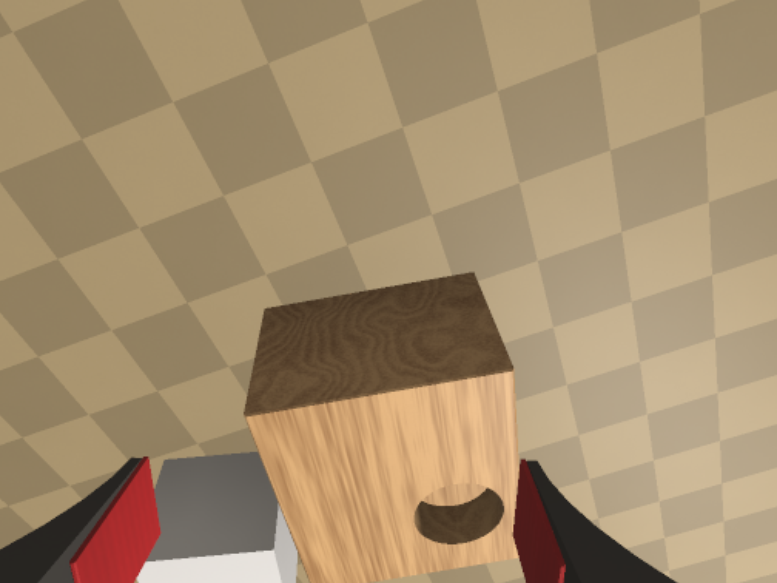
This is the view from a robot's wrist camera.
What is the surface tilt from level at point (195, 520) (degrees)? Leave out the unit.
90

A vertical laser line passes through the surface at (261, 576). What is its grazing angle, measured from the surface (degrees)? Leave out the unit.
90

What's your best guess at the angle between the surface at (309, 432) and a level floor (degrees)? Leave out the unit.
0

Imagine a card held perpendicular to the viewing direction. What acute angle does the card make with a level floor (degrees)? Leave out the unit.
29

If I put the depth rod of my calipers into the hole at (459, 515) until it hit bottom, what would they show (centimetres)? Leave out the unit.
1.5

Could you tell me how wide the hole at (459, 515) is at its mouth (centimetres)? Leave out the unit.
2.7

